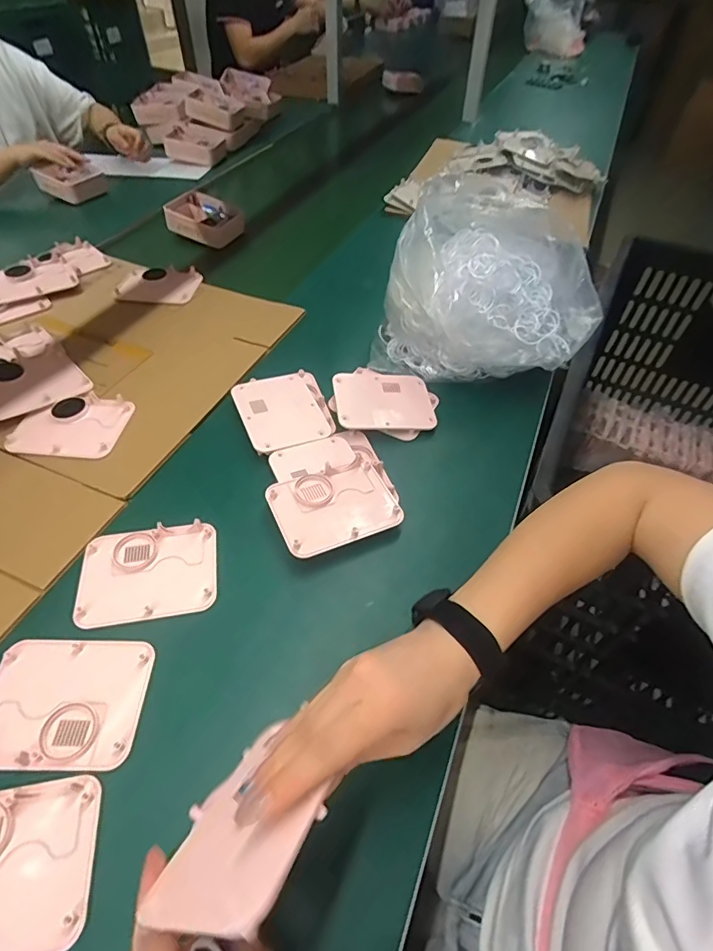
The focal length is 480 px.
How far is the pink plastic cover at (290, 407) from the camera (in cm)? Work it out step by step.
Opposite edges: (242, 423), (323, 396)
Physical size ~ 10.7 cm
Size in the image = sqrt((323 - 242)**2 + (423 - 396)**2) = 85 px
Distance from the camera = focal length * physical size / size in the image = 480 * 10.7 / 85 = 60.4 cm
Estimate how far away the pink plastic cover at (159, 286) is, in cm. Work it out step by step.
Opposite edges: (116, 287), (200, 285)
Physical size ~ 13.9 cm
Size in the image = sqrt((200 - 116)**2 + (287 - 285)**2) = 84 px
Distance from the camera = focal length * physical size / size in the image = 480 * 13.9 / 84 = 79.4 cm
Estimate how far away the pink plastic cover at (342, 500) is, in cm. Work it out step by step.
Opposite edges: (276, 526), (392, 484)
Physical size ~ 12.9 cm
Size in the image = sqrt((392 - 276)**2 + (526 - 484)**2) = 123 px
Distance from the camera = focal length * physical size / size in the image = 480 * 12.9 / 123 = 50.3 cm
